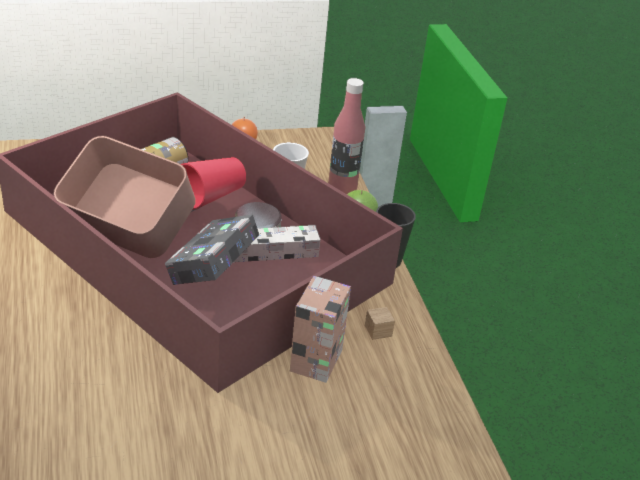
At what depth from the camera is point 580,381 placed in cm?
275.0

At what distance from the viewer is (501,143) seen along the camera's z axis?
3.902 meters

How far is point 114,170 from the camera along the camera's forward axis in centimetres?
159.8

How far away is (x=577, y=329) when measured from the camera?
294.6 cm

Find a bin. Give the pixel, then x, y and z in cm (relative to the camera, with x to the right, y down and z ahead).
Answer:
[128, 195], at (-33.4, -7.8, 156.9)

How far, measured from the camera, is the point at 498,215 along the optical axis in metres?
3.447

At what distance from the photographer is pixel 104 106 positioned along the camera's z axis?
206.5cm

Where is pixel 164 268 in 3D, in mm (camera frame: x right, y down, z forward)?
(-268, 49, 1547)

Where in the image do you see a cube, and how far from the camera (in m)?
(379,323), 1.433 m

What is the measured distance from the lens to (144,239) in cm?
145.2

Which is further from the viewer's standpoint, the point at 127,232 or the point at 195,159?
the point at 195,159

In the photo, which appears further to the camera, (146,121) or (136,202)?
(146,121)

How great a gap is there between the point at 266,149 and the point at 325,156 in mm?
255

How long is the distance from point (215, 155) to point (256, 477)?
0.770 metres

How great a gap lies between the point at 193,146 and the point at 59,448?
78.3cm

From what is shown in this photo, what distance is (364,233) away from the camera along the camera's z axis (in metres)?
1.564

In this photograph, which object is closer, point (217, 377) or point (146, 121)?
point (217, 377)

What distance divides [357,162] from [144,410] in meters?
0.692

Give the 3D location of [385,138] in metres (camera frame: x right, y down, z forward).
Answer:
(0.234, -0.362, 3.210)
